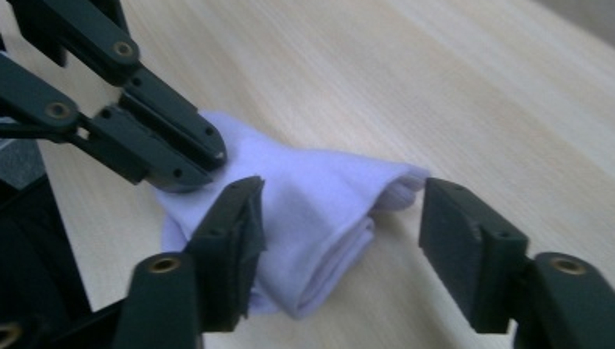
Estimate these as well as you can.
- depth reading for the sock at pixel (324, 218): 9 cm.
- Euclidean the spot at (253, 217)–the sock at pixel (324, 218): 2 cm.
- the spot at (273, 343) range from camera: 12 cm.
- the spot at (399, 119) depth from viewpoint: 15 cm.
- depth of the spot at (514, 81): 14 cm.
- measured depth of the spot at (333, 218): 9 cm.
